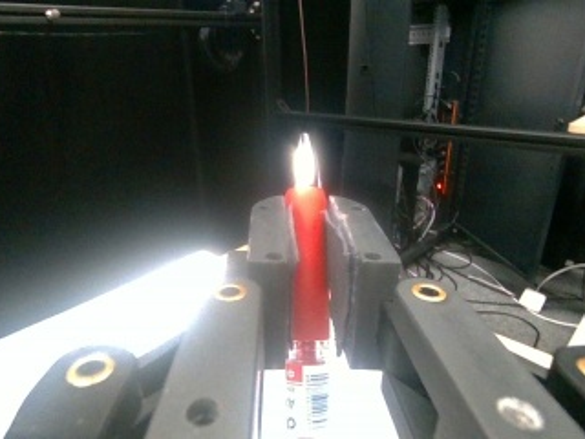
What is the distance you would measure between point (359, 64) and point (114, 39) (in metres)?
0.729

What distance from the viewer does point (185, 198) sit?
1.286m

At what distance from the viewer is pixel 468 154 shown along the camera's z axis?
1.709m

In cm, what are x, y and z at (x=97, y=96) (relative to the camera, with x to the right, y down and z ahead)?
(-51.3, -32.5, 101.9)

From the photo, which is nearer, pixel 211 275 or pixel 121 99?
pixel 211 275

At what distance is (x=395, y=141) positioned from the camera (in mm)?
1481

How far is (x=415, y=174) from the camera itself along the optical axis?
5.776ft

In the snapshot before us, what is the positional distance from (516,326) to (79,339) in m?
1.467

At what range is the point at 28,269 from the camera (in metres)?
0.983

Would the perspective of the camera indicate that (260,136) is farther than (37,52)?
Yes

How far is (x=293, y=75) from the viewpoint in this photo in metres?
1.331

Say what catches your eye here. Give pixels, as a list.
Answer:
- red pen (309, 266)

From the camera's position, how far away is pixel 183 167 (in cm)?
125.7

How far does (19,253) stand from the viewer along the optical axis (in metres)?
0.960

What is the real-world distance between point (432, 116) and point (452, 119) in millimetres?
93

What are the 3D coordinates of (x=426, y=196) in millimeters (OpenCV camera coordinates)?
(611, -105, 1839)

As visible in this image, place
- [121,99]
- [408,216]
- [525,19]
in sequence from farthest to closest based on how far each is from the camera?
1. [408,216]
2. [525,19]
3. [121,99]

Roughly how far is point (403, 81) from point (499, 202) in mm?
628
